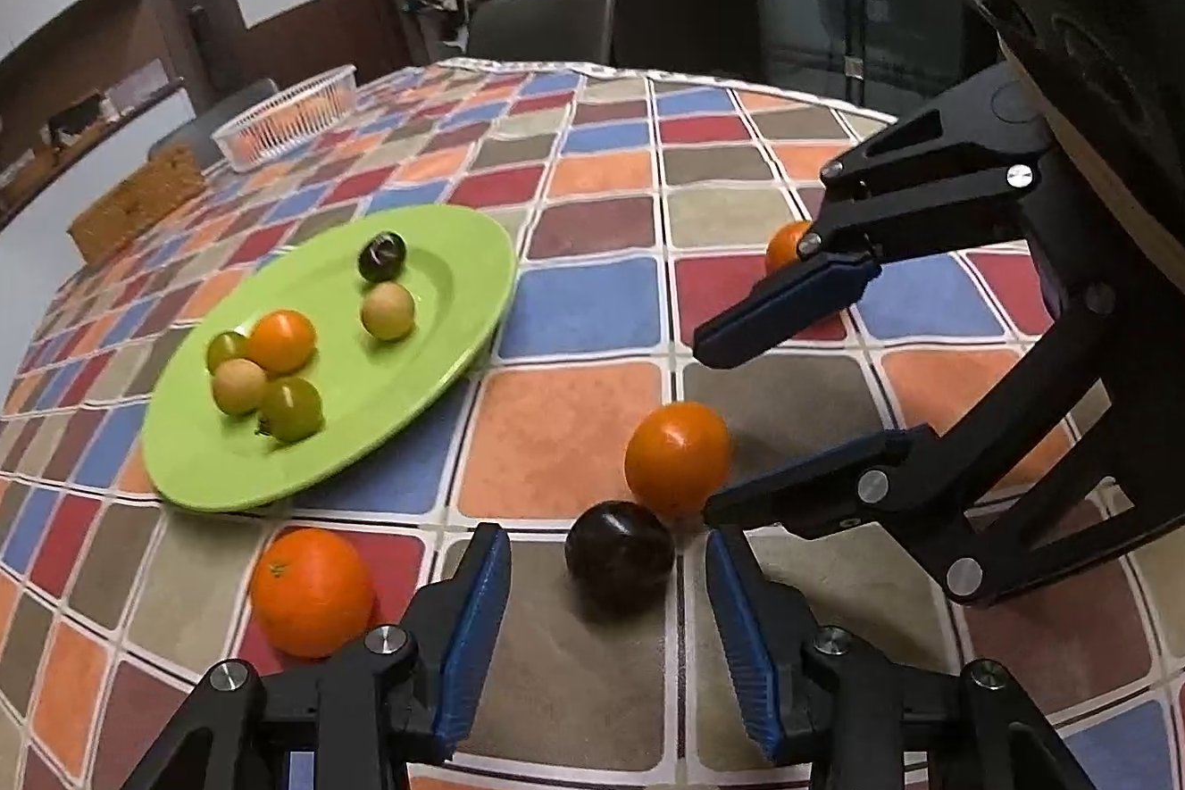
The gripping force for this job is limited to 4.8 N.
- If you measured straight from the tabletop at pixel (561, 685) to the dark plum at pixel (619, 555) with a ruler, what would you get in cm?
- roughly 4.0 centimeters
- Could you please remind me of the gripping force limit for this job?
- 4.8 N
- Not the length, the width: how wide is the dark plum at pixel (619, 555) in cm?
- roughly 2.9 centimeters
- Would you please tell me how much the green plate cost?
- I'm afraid the photo can't tell me the plate's price.
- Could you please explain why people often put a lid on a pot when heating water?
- A lid keeps the heat in, so the water boils sooner and less energy is used.
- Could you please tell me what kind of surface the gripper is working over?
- A table with a colourful checked cloth
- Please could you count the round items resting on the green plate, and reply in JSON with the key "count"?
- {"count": 6}
